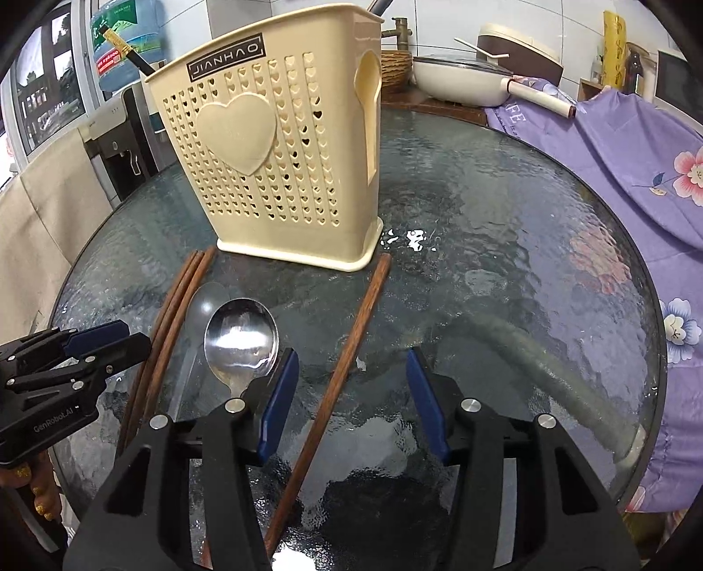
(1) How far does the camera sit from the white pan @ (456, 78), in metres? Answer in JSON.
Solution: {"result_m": 0.472}
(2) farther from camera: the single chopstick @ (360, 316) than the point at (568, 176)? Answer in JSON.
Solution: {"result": false}
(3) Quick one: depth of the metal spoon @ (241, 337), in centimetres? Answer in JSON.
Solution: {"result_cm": 12.9}
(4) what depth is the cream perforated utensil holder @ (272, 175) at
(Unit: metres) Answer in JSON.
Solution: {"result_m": 0.143}
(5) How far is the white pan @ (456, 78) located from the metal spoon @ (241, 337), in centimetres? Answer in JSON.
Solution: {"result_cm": 69.2}
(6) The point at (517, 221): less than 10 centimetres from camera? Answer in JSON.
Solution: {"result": false}
